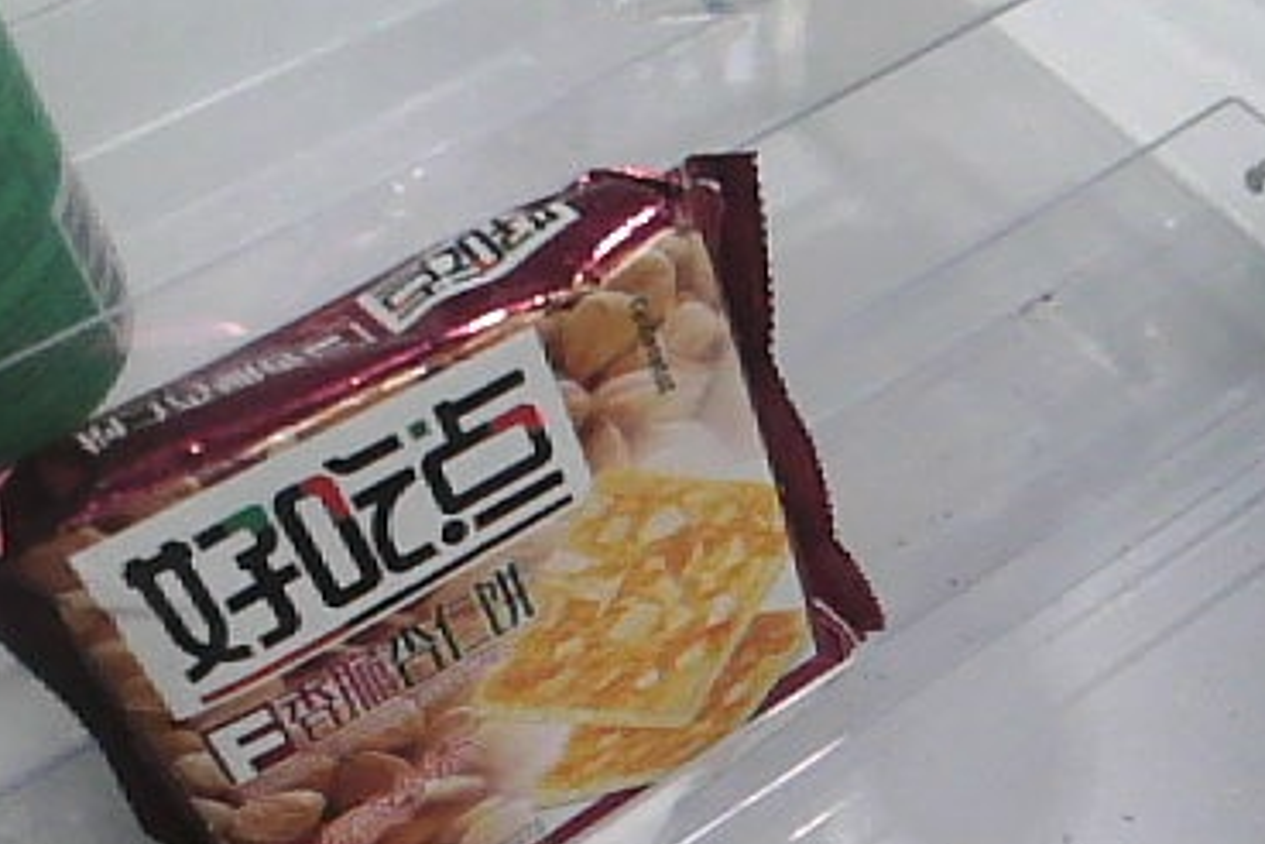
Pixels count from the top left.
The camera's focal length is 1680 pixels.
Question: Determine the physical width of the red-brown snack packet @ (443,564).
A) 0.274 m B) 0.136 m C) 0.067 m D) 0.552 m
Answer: B)

